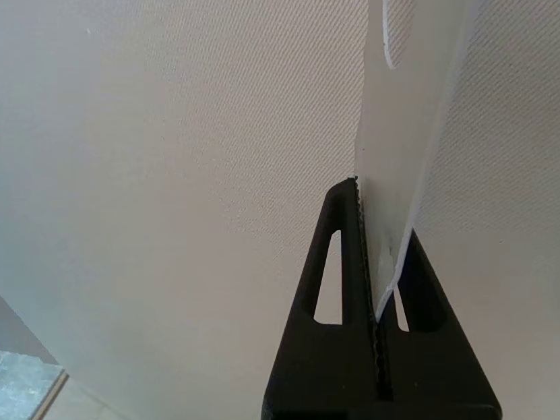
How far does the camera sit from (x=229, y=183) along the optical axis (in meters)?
0.260

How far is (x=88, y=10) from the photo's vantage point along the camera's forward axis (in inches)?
9.13

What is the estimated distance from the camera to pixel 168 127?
0.258 meters

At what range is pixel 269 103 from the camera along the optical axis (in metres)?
0.205

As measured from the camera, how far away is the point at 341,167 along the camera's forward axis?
20.5cm

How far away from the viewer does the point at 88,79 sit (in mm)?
269

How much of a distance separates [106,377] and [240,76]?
30.77 inches

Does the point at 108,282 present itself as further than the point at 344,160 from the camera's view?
Yes

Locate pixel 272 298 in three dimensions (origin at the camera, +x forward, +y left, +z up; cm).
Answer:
(31.6, 0.5, -6.4)

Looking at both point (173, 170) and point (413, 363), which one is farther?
point (173, 170)

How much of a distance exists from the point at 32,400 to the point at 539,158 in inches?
49.20

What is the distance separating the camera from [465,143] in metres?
0.162

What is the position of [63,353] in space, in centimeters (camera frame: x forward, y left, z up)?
(89.2, 42.7, -28.5)

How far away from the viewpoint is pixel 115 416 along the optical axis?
1.046m

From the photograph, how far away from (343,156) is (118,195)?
8.28 inches

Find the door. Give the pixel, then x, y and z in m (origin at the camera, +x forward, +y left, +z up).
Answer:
(154, 143), at (0.276, 0.077, 0.041)

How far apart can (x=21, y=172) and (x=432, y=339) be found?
43.6 centimetres
